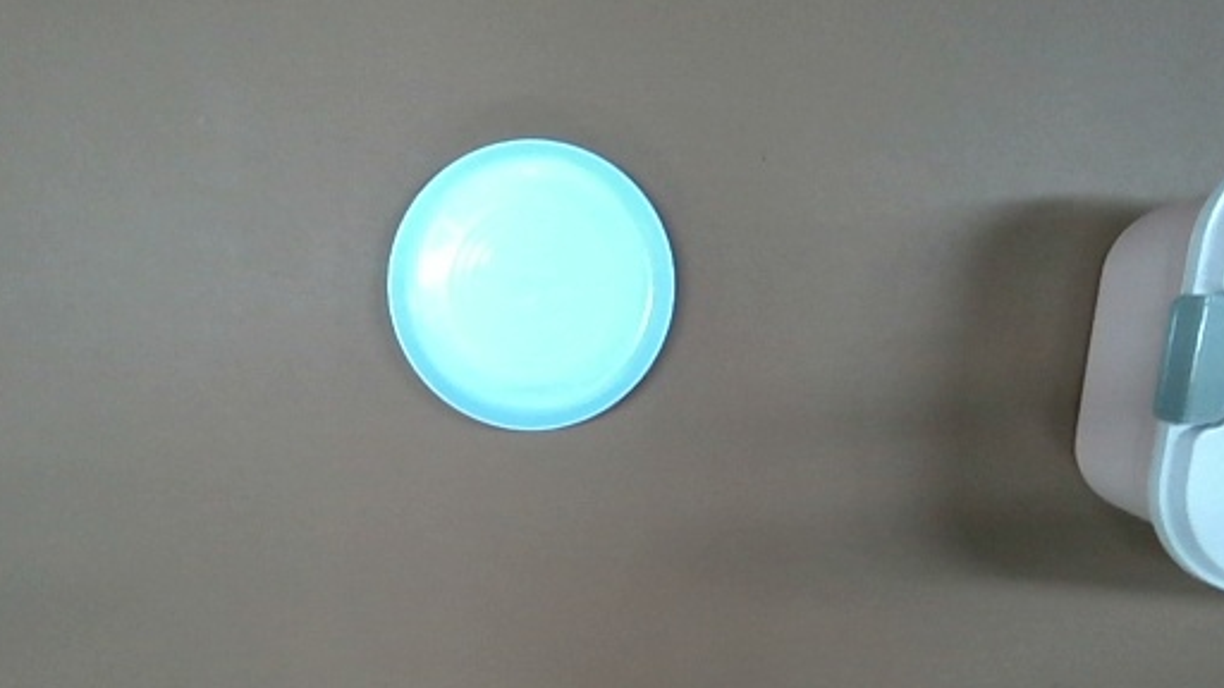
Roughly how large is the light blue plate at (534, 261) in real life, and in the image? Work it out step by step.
Actual size ~ 18.5 cm
Edges: (530, 139), (530, 428)
Apparent size = 428 - 139 = 289 px
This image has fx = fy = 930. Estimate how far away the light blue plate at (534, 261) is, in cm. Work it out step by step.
Depth = focal length * actual size / apparent size = 930 * 18.5 / 289 = 59.5 cm
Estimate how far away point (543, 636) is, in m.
0.649
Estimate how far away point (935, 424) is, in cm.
62.1
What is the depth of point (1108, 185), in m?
0.596
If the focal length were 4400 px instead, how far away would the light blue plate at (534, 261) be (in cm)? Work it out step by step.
Depth = focal length * actual size / apparent size = 4400 * 18.5 / 289 = 281.7 cm
